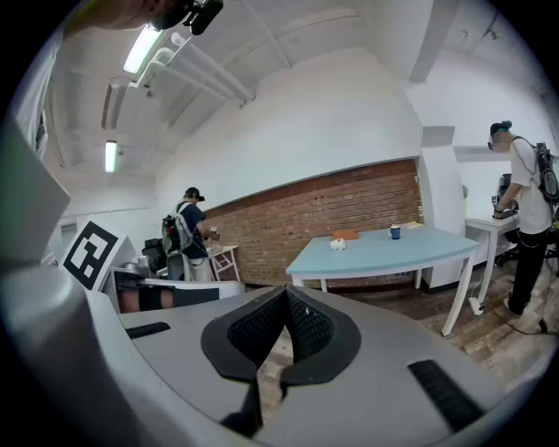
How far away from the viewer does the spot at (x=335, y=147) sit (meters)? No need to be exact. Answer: Roughly 1.1 m.
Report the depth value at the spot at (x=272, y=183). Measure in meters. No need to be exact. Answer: Roughly 1.5 m.
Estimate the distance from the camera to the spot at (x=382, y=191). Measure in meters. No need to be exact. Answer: Roughly 1.1 m.
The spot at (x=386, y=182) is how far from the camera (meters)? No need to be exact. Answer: Roughly 1.1 m.
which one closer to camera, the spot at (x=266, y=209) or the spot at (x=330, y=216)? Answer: The spot at (x=330, y=216).
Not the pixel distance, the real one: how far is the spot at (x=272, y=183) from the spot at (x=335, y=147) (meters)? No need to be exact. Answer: Roughly 0.8 m.
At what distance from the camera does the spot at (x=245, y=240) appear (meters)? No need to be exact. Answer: Roughly 1.9 m.
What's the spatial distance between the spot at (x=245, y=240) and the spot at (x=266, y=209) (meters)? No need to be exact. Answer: Roughly 0.6 m.
